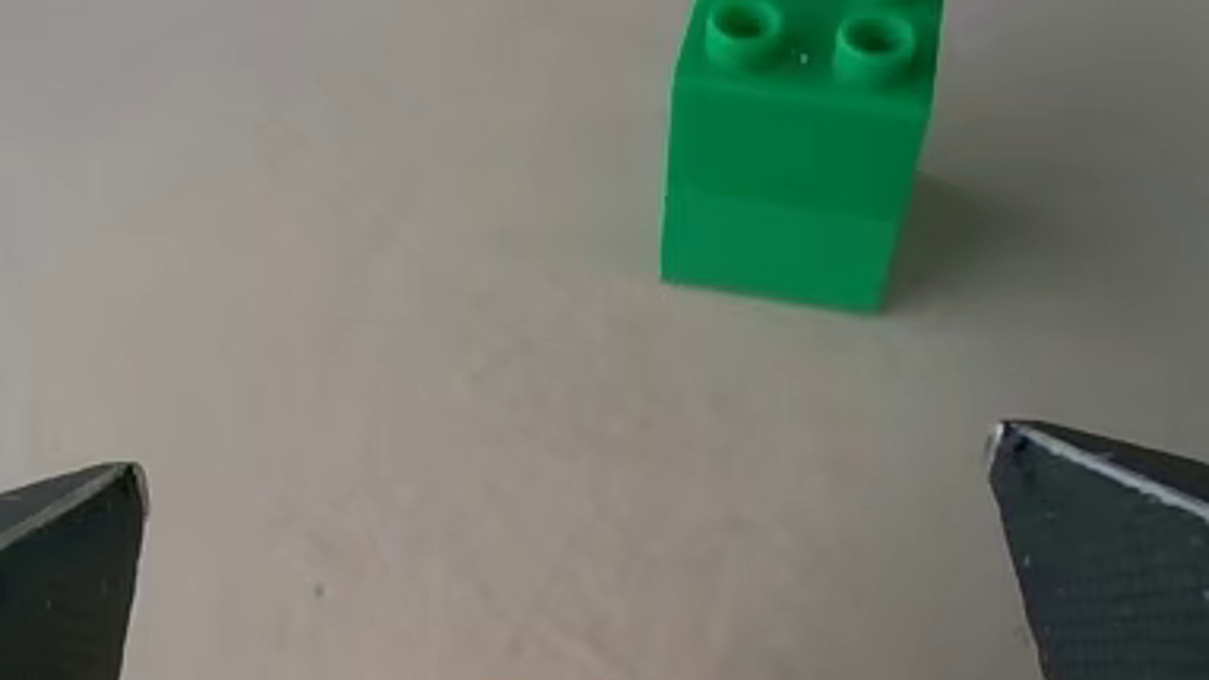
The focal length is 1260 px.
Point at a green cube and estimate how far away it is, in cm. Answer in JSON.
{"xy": [805, 74], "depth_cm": 14.9}
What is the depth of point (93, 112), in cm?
20.6
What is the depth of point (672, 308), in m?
0.172
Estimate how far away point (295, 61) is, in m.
0.208
